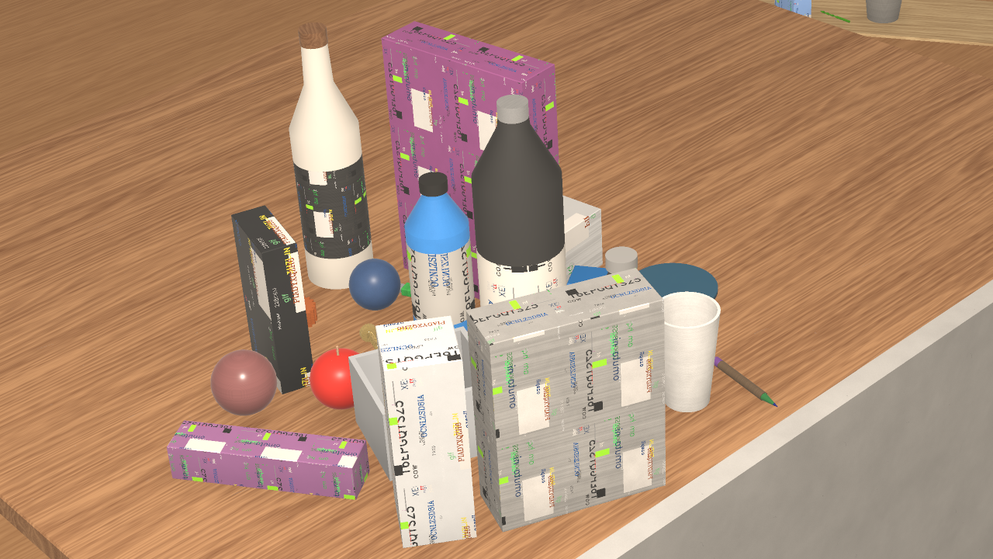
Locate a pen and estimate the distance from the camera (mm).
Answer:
[742,380], 1825 mm

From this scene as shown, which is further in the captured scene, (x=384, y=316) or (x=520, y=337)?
(x=384, y=316)

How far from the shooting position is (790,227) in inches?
82.26

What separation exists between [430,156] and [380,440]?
0.36 meters

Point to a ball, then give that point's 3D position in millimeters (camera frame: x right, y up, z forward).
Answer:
(375, 284), at (-131, -5, 1954)

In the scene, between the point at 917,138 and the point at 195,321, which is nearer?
the point at 195,321

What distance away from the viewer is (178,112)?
2.43 metres

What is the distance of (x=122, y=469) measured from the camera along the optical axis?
177.2cm

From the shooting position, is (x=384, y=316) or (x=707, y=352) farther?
(x=384, y=316)

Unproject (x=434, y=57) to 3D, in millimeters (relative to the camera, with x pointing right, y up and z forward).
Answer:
(-64, 229, 1868)

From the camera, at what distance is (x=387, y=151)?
230.7cm

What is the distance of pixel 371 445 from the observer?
1775 mm

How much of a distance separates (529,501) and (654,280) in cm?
42.9

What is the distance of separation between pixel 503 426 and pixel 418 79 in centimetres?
46.3

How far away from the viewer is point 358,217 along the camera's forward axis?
2.00 metres

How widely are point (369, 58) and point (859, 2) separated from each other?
1350 mm

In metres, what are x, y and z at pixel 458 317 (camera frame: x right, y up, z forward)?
(-0.041, -0.040, 1.927)

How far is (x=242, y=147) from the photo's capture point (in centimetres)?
233.7

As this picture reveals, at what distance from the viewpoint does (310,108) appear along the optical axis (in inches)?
75.97
